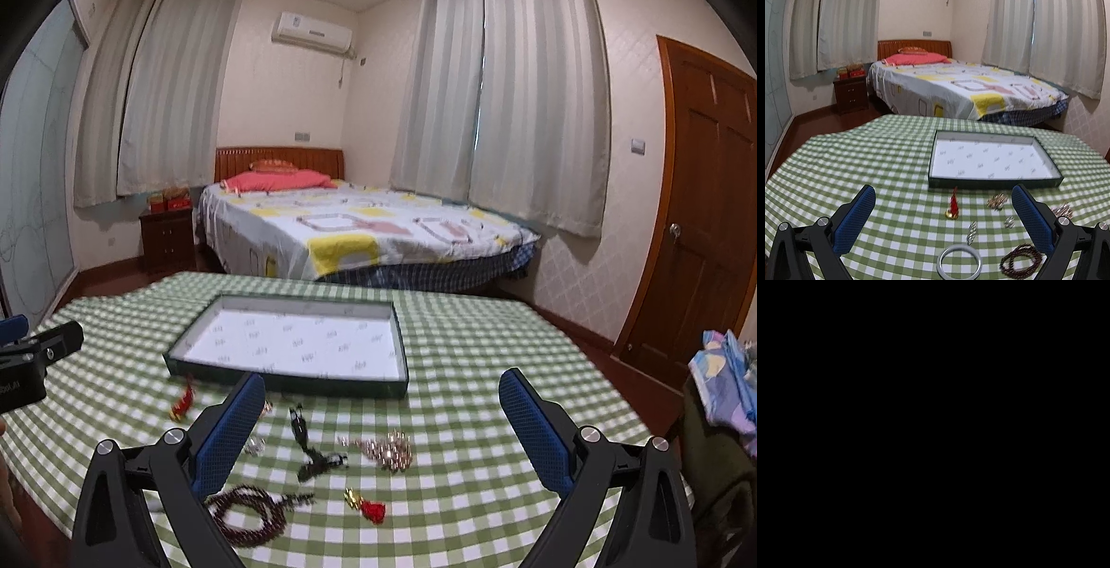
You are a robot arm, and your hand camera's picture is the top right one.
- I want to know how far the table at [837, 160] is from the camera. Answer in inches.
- 15.8 in.
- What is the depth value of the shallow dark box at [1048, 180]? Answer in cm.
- 30.8 cm.
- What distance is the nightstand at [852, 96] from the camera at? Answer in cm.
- 191.8 cm.
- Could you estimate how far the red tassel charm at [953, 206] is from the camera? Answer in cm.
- 29.0 cm.
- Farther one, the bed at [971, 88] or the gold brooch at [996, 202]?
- The bed.
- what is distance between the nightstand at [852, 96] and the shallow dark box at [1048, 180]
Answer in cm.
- 222.4 cm.
